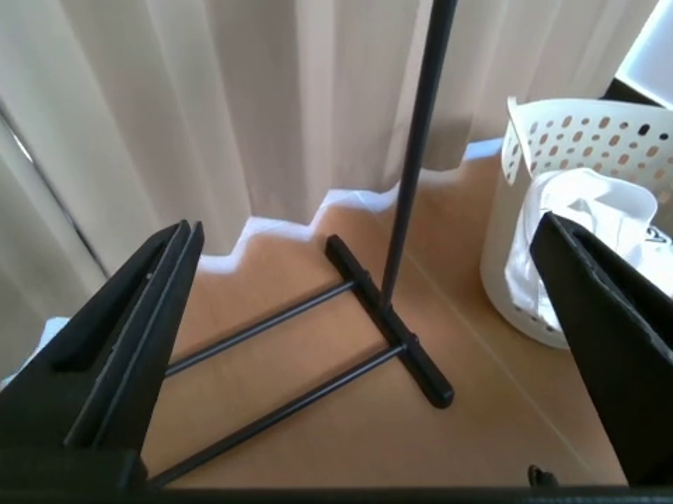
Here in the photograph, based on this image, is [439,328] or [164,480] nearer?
[164,480]

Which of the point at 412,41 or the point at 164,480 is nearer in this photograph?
the point at 164,480

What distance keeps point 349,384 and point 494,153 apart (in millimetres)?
784

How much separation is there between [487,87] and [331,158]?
39.6 cm

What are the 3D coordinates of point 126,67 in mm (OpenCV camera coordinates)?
(-286, -252, 621)

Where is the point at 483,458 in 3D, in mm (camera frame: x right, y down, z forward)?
(244, 344, 759)

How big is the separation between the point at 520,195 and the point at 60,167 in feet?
2.181

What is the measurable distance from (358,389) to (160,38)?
2.101 ft

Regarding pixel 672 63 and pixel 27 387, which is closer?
pixel 27 387

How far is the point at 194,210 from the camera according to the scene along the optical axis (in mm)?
841

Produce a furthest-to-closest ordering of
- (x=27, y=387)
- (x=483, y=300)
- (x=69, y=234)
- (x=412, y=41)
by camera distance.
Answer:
(x=483, y=300)
(x=412, y=41)
(x=69, y=234)
(x=27, y=387)

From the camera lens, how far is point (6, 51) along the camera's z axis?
1.694ft

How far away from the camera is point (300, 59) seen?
730mm

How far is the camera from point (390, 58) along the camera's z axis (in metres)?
0.839

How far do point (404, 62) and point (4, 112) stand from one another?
2.077 feet

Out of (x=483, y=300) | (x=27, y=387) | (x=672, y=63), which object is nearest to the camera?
(x=27, y=387)

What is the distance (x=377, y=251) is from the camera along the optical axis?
3.394 feet

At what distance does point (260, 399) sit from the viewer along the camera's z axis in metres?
0.814

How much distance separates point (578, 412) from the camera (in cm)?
81.0

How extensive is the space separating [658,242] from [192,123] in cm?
67.9

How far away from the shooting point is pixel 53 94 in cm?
58.5

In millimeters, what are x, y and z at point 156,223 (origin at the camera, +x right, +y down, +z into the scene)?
(-337, -54, 856)

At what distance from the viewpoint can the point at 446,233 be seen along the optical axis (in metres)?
1.077
